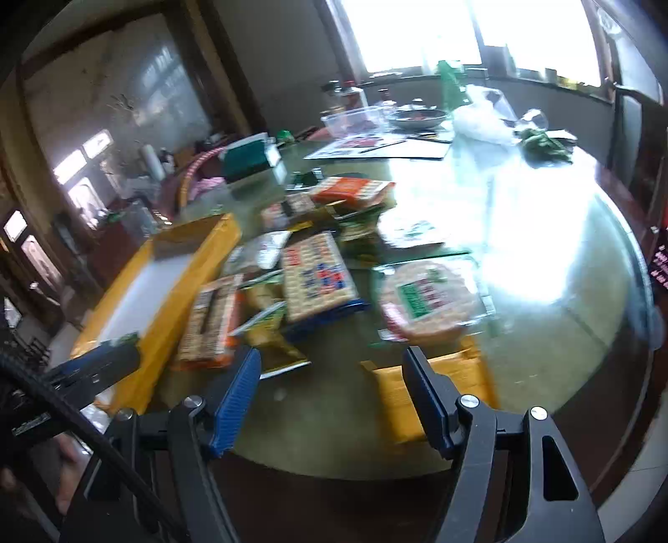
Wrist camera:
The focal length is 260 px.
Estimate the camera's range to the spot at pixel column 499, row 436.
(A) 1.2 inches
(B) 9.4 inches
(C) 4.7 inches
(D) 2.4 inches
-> (D) 2.4 inches
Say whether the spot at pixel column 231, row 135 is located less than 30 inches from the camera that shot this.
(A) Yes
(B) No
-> (B) No
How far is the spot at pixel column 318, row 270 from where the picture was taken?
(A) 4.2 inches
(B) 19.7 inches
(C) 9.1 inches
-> (C) 9.1 inches
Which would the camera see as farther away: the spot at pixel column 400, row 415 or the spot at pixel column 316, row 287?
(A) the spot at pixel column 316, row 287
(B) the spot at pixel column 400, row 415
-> (A) the spot at pixel column 316, row 287
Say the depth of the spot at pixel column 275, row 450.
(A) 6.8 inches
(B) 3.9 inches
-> (A) 6.8 inches
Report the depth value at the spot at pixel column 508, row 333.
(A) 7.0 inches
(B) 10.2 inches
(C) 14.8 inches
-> (A) 7.0 inches
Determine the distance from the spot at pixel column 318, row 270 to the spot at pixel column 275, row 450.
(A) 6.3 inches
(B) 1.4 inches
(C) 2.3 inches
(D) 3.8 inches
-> (A) 6.3 inches
